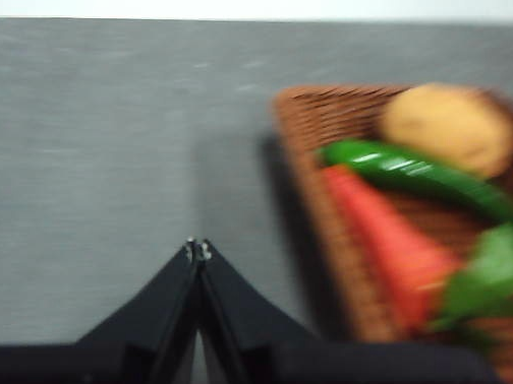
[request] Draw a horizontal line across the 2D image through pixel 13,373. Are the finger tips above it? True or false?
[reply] true
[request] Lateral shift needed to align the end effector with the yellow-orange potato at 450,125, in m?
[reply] right by 0.176 m
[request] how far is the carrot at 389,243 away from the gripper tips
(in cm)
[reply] 16.2 cm
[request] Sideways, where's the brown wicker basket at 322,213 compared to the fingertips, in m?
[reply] right by 0.067 m
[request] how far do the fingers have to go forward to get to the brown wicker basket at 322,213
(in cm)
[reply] 10.9 cm
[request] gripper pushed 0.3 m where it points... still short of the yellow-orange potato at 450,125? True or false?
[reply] false
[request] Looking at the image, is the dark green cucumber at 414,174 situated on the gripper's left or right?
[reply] right
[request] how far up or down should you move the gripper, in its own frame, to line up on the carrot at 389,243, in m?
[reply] down by 0.060 m
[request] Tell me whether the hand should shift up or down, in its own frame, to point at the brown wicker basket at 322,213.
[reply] down
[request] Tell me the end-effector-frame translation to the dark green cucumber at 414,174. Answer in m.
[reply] right by 0.151 m, down by 0.050 m, forward by 0.186 m
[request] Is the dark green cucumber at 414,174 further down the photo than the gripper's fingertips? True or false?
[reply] false
